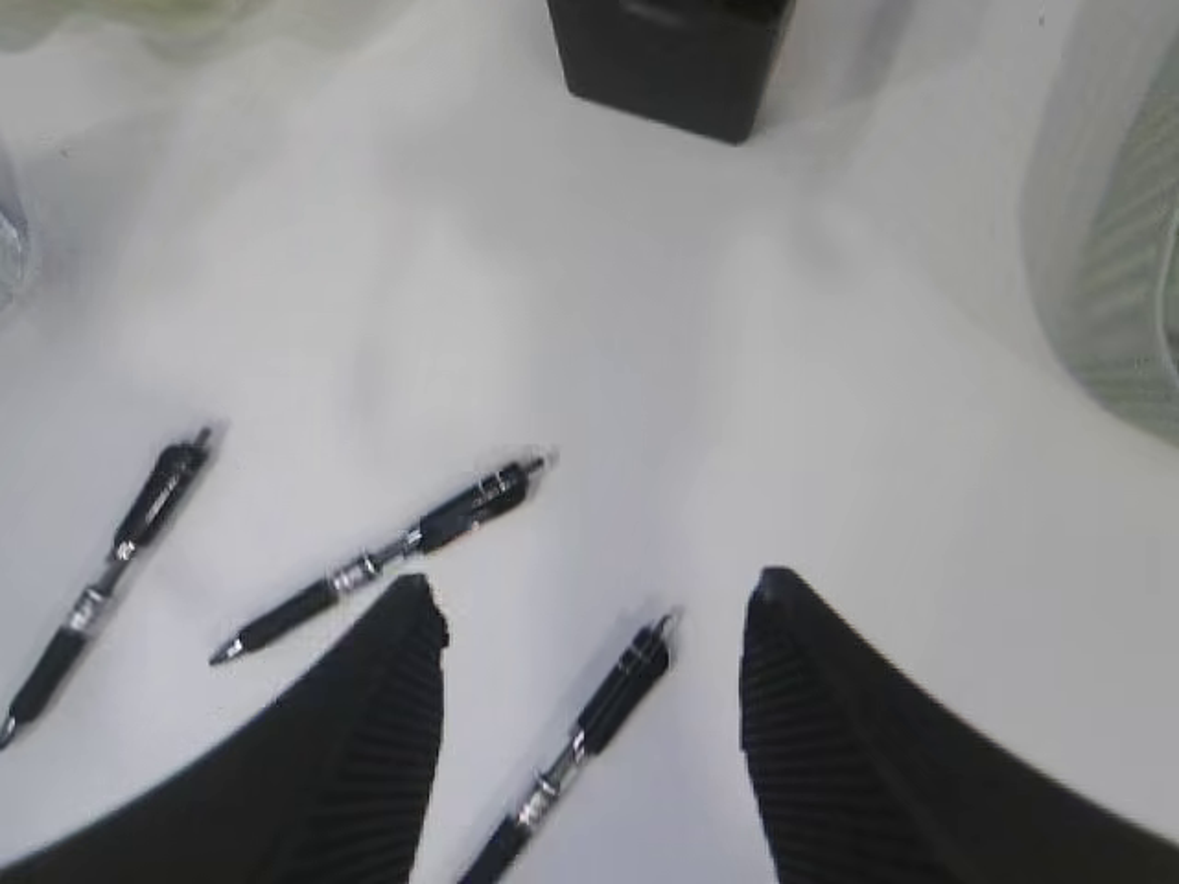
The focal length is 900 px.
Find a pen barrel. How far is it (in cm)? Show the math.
Location: (63, 652)
Edges: (17, 720), (76, 631)
Size in pixels = √((76 - 17)² + (720 - 631)²) = 107 px
Real size ≈ 4.1 cm
Depth = focal length × real size / size in pixels = 900 × 4.1 / 107 = 34.5 cm
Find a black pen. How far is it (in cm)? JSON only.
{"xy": [645, 662], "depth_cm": 32.7}
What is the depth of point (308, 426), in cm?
35.4
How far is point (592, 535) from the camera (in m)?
0.340
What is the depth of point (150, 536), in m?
0.351
